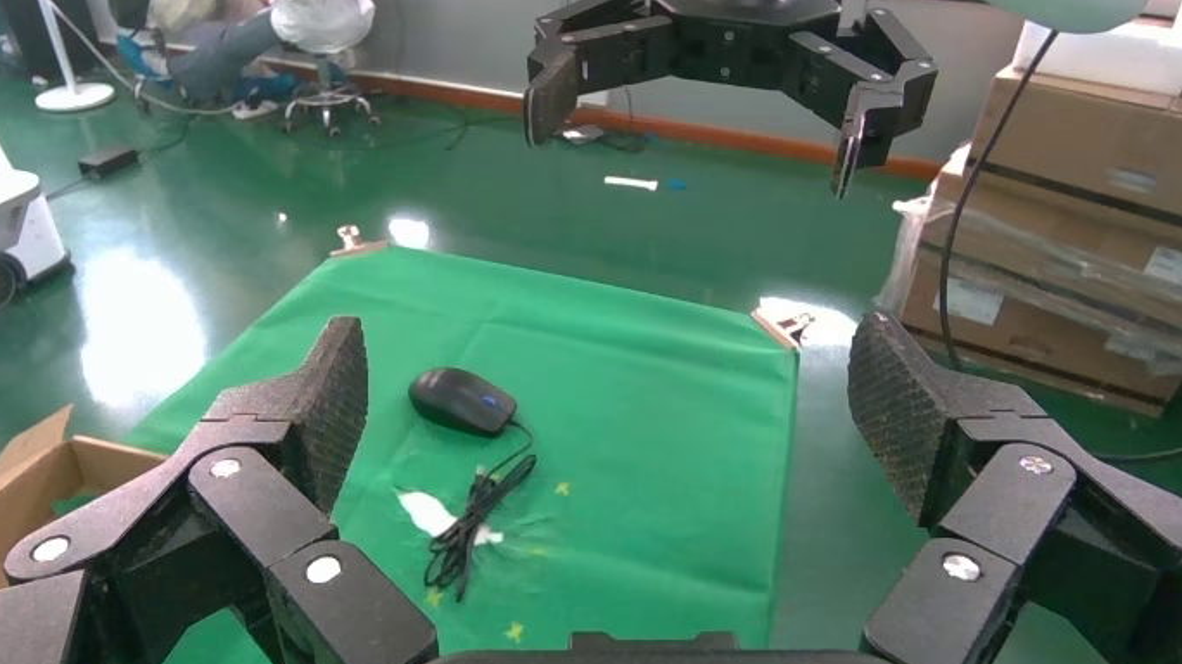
**Question:** Estimate the actual length of the mouse. [centimetres] Round it. Write numbers in words.
**Answer:** ten centimetres

**Question:** How wide is the mouse where the fingers would close on it in centimetres? Round it. Write numbers in words.
**Answer:** five centimetres

